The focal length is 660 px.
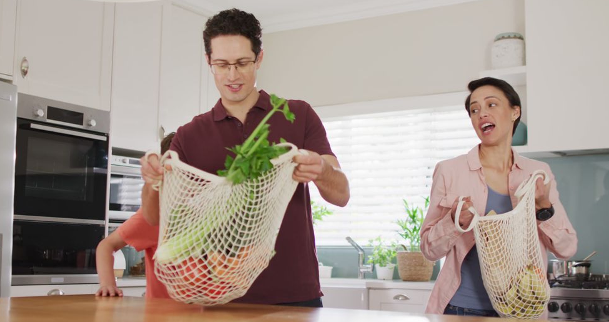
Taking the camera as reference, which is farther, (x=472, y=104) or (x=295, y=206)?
(x=472, y=104)

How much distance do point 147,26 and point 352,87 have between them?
147 centimetres

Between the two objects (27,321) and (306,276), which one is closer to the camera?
(27,321)

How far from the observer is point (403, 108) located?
14.5 ft

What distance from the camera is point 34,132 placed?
3324mm

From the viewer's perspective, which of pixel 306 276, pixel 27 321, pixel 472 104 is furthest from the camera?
pixel 472 104

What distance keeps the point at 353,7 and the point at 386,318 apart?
150 inches

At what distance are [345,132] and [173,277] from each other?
3.73 meters

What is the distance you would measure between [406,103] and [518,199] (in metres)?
2.53

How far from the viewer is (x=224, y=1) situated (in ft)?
15.2

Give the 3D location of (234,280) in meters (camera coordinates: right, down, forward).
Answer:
(-0.12, 0.20, 1.10)

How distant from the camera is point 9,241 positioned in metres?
3.08

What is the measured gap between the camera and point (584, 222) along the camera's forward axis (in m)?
3.73

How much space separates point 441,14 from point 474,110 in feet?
7.52

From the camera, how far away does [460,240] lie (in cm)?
203

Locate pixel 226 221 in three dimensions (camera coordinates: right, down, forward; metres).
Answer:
(-0.13, 0.10, 1.08)

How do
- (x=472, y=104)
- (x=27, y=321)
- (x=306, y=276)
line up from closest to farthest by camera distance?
(x=27, y=321) → (x=306, y=276) → (x=472, y=104)

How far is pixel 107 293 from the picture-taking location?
160 cm

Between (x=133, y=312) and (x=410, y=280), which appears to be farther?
(x=410, y=280)

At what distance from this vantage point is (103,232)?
3655 mm

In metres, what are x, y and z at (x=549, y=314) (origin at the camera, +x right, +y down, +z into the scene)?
(1.18, 0.74, 3.15)

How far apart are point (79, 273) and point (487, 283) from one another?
8.08ft

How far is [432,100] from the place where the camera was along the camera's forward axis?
14.2 feet
